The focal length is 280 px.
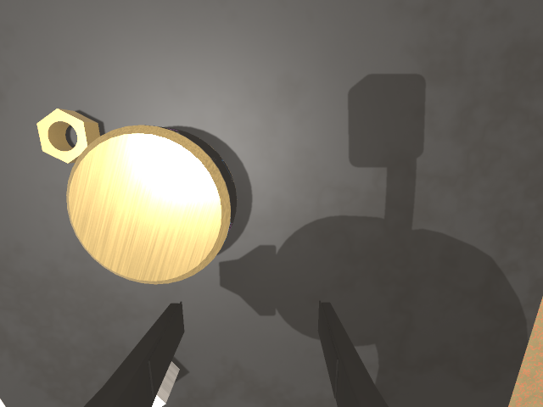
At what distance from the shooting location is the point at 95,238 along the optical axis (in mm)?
145

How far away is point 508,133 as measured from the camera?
168 mm

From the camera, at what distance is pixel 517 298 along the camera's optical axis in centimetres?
19.1

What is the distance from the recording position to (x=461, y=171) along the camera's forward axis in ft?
0.566

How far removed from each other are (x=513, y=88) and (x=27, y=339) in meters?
0.354

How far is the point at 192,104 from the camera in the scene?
0.164 metres

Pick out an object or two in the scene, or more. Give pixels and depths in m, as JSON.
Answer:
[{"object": "can", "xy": [151, 203], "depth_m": 0.141}, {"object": "nut", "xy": [58, 131], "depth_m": 0.162}]

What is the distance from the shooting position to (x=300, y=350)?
200mm

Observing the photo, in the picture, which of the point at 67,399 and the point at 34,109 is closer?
the point at 34,109

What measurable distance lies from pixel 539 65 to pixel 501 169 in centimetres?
6.0

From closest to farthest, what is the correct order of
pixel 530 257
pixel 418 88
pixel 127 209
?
pixel 127 209 → pixel 418 88 → pixel 530 257

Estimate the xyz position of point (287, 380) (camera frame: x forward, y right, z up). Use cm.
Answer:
(20.5, 1.1, -12.9)

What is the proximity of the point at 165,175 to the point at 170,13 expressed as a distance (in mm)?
92

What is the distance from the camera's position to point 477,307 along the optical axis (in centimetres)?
19.2

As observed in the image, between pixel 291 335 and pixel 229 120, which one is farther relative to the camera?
pixel 291 335

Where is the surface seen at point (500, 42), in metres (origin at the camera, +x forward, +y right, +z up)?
(0.157, 0.128, 0.090)

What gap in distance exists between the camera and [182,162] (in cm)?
13.7

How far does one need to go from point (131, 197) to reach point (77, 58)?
0.297ft
